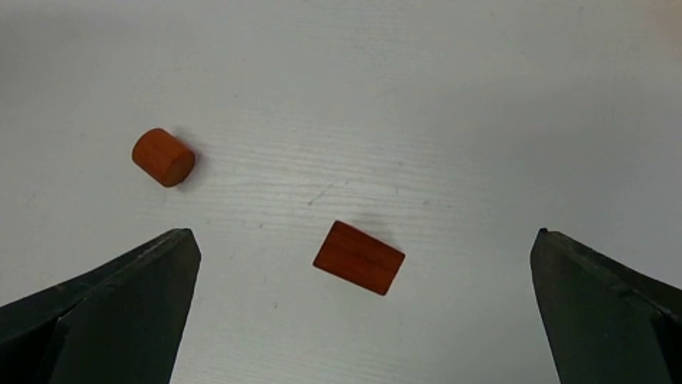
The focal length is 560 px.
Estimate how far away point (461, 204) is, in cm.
35.0
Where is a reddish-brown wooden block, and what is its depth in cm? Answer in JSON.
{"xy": [351, 254], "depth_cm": 32.8}
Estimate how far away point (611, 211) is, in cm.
33.5
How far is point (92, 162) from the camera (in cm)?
39.1
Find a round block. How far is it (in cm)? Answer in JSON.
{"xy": [167, 159], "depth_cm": 35.5}
